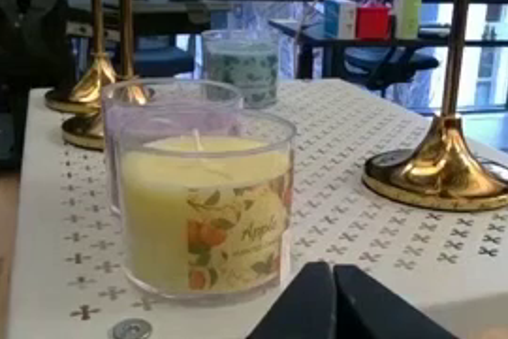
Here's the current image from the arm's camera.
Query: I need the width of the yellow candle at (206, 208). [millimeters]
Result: About 45 millimeters across.
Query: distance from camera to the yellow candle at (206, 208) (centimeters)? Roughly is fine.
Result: Looks like 16 centimeters.
